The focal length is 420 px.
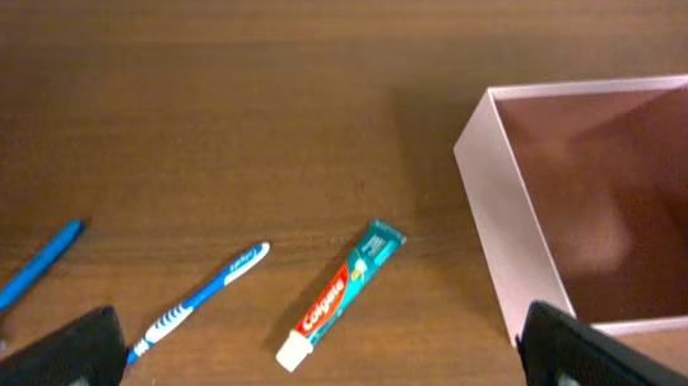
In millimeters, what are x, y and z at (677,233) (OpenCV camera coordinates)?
(309, 38, 397)

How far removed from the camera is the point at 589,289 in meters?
0.37

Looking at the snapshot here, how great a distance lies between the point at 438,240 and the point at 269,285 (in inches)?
6.11

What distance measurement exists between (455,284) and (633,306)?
0.15m

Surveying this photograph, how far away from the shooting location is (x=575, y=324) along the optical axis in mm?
82

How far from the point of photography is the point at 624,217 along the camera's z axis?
400 mm

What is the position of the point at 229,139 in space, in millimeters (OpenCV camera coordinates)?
(-115, -54, 409)

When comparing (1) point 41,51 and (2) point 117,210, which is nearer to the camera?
(2) point 117,210

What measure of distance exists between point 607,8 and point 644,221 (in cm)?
30.7

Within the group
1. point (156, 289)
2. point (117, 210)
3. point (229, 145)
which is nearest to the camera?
point (156, 289)

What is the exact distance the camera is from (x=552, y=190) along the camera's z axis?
408 millimetres

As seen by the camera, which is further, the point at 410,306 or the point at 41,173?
the point at 41,173

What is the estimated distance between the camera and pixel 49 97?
1.362 feet

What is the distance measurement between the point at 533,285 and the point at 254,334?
213 millimetres

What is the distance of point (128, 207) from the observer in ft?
1.21

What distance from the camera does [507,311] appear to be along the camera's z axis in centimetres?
34.2

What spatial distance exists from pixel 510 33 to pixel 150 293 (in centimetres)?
48.8

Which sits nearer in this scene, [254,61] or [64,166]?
[64,166]

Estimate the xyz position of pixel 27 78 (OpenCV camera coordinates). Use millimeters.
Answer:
(-342, -124, 424)

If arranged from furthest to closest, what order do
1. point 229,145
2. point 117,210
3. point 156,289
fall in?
point 229,145, point 117,210, point 156,289

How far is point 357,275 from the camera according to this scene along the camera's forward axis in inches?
13.40

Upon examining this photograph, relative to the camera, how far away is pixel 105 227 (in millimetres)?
359

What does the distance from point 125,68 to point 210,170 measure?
169mm
